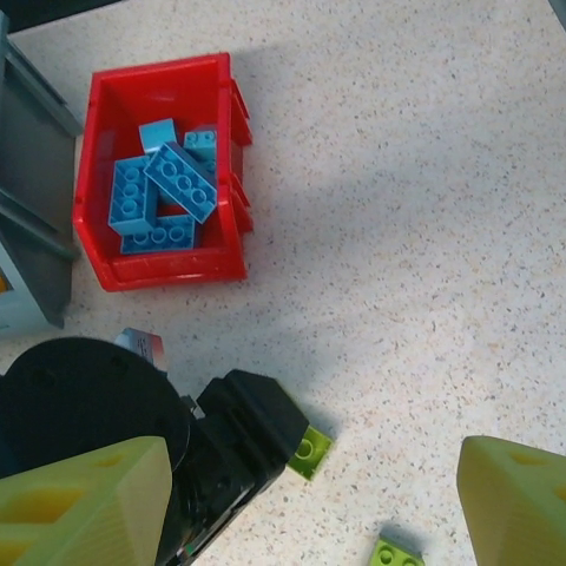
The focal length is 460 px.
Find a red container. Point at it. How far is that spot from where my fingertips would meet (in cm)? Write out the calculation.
Where the fingertips would meet: at (312, 459), depth: about 9.3 cm
Red container: at (105, 252), depth: about 36.0 cm
Forward = object depth - fingertip depth = 36.0 - 9.3 = 26.7 cm
Right of the fingertips: about -15.8 cm
Down from the fingertips: about -6.2 cm
Straight-line distance = sqrt(forward^2 + right^2 + down^2) = sqrt(26.7^2 + (-15.8)^2 + (-6.2)^2) = 31.6 cm
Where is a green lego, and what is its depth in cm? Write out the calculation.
Position in the image: (310, 451)
Edge pixels: (297, 472), (321, 433)
Span in the image = sqrt((321 - 297)^2 + (472 - 433)^2) = 46 px
Physical span: about 3.1 cm
Depth = focal length * physical span / span in the image = 460 * 3.1 / 46 = 31.0 cm
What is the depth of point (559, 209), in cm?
37.4
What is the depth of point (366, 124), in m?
0.425
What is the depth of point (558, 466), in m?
0.075
